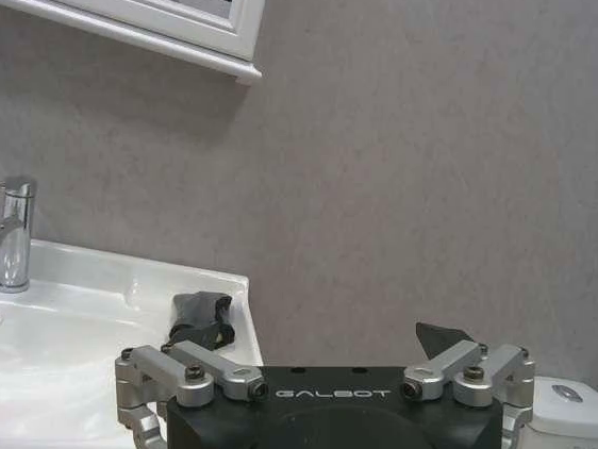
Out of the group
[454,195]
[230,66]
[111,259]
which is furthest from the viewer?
[454,195]

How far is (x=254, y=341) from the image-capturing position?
25.43 inches

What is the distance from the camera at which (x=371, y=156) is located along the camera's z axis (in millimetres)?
849

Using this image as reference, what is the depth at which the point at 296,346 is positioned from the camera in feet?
3.011

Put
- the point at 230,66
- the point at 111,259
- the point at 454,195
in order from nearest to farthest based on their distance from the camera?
the point at 230,66 < the point at 111,259 < the point at 454,195

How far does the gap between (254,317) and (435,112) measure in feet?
1.863

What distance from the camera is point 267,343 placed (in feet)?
2.954

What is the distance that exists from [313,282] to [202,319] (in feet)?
1.030

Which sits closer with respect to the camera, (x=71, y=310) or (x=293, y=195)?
(x=71, y=310)

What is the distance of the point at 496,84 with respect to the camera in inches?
33.92

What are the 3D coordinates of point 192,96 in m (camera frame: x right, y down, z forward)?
(-0.192, -0.230, 0.749)

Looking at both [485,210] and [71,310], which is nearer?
[71,310]

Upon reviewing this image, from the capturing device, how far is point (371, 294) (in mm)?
926

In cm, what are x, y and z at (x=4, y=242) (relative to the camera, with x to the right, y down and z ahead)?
(-46.9, 2.8, 65.4)

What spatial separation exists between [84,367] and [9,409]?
0.100m

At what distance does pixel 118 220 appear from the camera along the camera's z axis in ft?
2.530

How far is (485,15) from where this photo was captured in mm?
823

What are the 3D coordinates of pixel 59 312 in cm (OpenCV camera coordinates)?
(-39.2, 14.4, 66.8)

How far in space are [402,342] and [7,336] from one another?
2.558 feet

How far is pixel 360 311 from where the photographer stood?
932mm

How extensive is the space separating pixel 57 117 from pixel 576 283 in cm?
119.7

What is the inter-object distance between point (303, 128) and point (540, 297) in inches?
28.29

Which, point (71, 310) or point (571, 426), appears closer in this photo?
point (71, 310)
